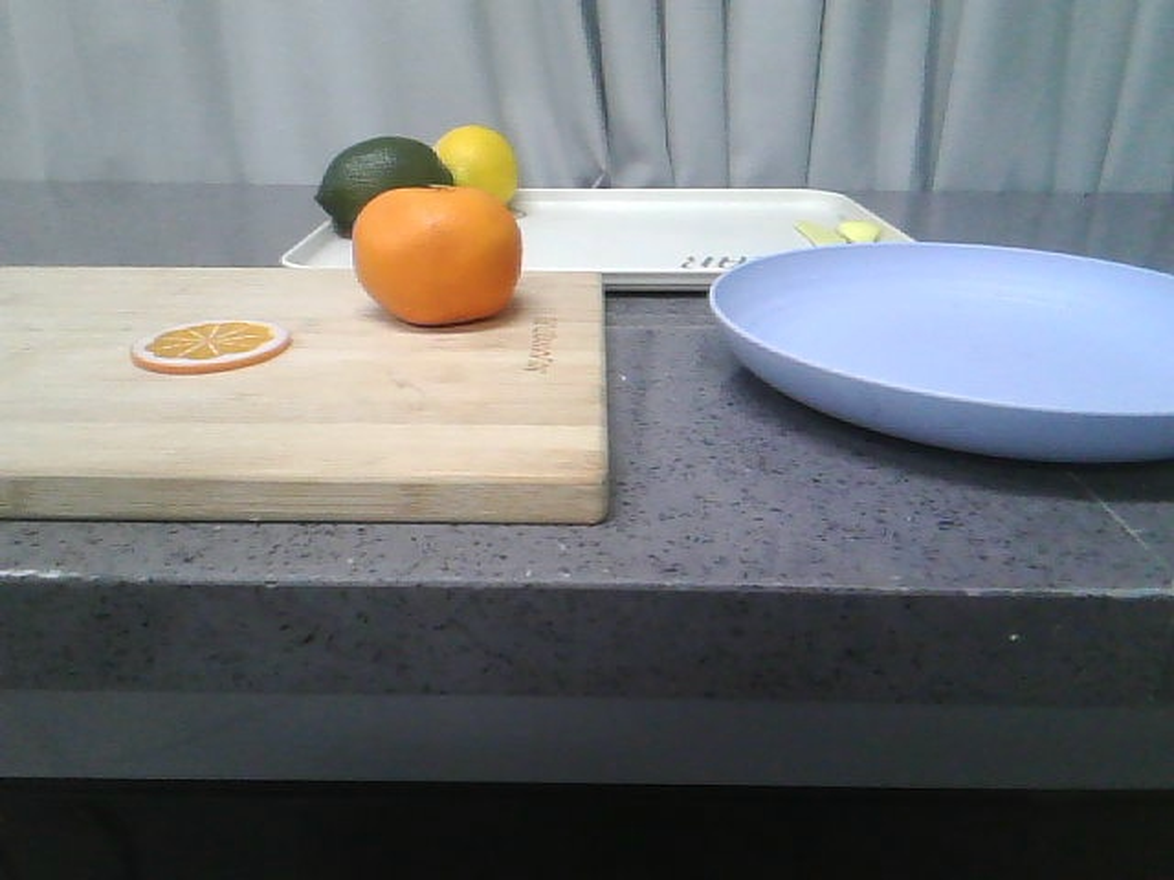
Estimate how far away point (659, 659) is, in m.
0.253
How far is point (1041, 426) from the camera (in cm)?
27.3
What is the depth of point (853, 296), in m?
0.464
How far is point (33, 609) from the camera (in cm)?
25.1
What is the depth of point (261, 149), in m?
0.844
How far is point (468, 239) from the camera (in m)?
0.370
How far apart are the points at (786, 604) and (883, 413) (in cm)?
8.4
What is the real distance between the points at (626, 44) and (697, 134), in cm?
9.8
